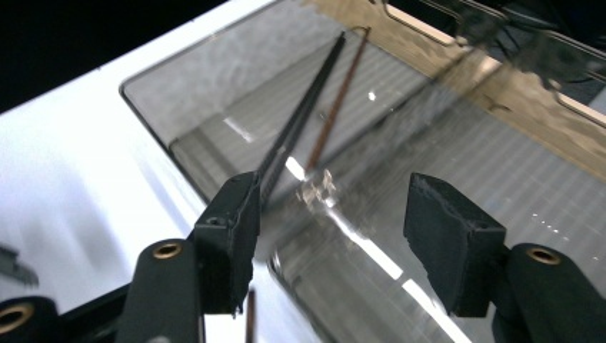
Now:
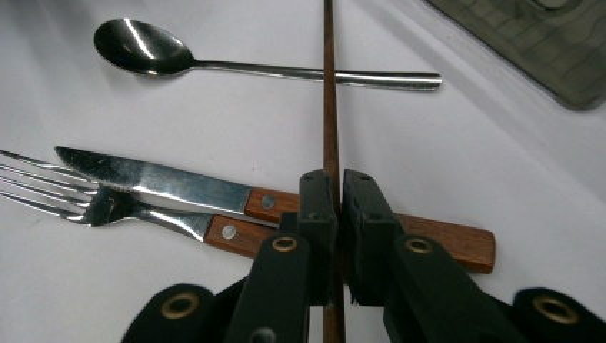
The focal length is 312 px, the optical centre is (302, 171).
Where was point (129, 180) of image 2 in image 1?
out of view
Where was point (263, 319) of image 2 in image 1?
on the gripper
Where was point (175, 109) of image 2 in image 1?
out of view
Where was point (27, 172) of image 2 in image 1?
out of view
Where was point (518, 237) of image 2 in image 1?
out of view
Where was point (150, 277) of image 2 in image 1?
out of view
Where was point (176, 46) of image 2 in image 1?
out of view
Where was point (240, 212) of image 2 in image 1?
out of view
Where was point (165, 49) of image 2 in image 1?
out of view
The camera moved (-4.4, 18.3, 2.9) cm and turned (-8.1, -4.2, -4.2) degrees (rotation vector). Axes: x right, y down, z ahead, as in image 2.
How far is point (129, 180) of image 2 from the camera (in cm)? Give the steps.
Same point in image 1: out of view, so can't triangulate
Depth by eye: about 14.4 cm
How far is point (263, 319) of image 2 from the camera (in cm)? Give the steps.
Same point in image 1: it moves with the camera, so can't triangulate
Depth by eye: about 4.8 cm
